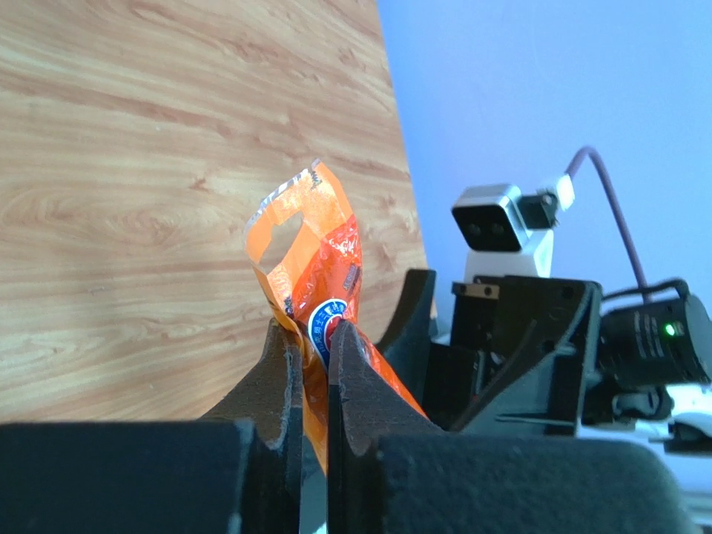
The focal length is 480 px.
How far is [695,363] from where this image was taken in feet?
0.968

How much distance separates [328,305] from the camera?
5.09 inches

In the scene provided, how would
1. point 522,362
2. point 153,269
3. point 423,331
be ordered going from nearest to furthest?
point 522,362 < point 423,331 < point 153,269

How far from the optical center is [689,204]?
0.738 m

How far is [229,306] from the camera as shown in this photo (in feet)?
1.455

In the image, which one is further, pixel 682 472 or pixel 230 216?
pixel 682 472

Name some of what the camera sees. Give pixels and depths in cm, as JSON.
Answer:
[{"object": "bag", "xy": [313, 239], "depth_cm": 13.1}]

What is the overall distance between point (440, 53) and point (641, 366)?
0.723 metres

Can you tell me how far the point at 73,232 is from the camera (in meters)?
0.326

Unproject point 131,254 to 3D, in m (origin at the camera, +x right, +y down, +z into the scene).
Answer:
(-0.175, -0.010, 0.363)

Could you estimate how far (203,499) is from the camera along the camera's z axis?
3.0 centimetres

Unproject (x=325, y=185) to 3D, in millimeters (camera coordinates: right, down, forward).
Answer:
(-9, -23, 137)

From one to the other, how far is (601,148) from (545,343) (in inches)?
25.03

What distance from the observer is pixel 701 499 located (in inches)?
29.16

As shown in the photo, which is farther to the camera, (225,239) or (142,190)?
(225,239)

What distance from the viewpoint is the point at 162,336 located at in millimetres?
375

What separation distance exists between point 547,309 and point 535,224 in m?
0.068

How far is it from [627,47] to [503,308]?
0.654 metres
